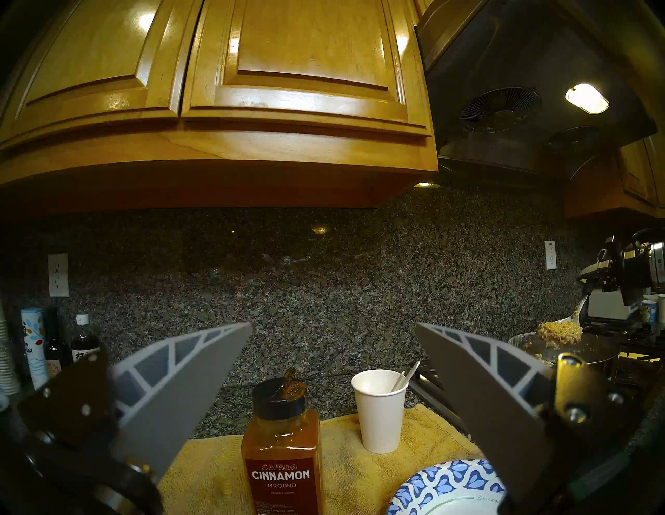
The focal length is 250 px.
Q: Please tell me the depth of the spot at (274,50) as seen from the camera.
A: Its depth is about 14.3 in.
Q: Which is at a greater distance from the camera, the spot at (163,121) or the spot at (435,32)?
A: The spot at (435,32) is the farther one.
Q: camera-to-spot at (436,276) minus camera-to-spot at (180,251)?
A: It's 6.5 in farther away.
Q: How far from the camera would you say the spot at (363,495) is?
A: The spot at (363,495) sits about 10.5 in away.
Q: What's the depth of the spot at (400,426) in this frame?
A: Depth: 14.1 in.
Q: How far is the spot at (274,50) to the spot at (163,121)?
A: Around 8.3 in.
